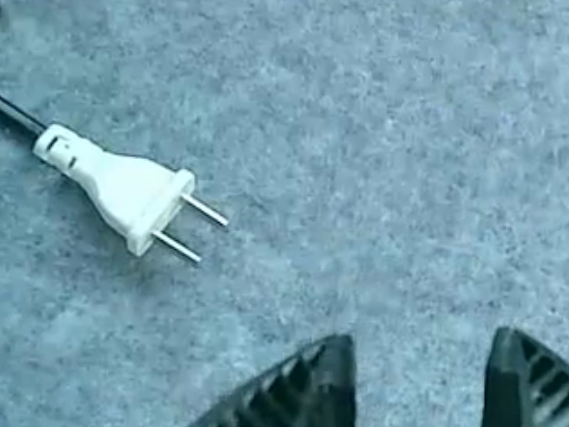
The point at (337, 235) lies at roughly 23.3 cm from the camera.
The distance between the camera and the point at (292, 319) comes out to 22.8 cm.
The distance from the camera to the point at (141, 269) is 22.5 cm.
The distance from the point at (521, 289) to the point at (337, 235) is 5.8 cm.
